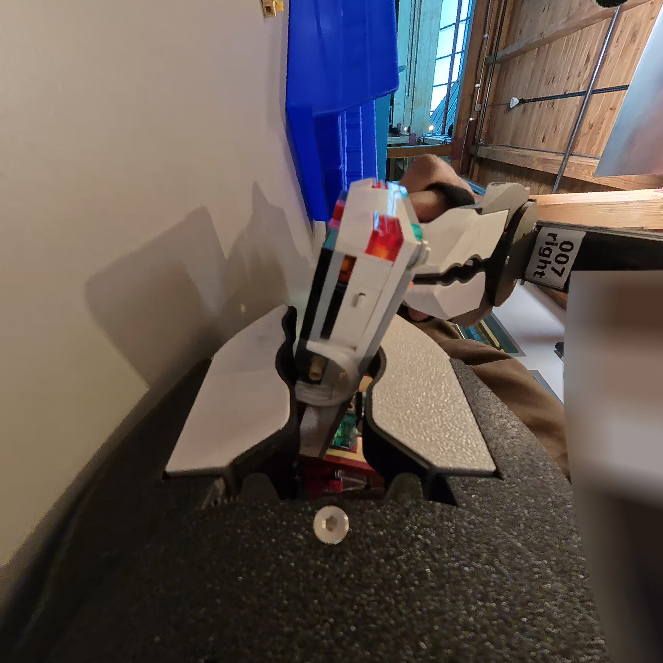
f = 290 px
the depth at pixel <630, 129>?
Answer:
1565 mm
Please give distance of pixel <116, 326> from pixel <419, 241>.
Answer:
80 mm
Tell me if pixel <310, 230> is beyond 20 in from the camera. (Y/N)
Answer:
N
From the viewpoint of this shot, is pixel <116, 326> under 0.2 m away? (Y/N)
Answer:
Y
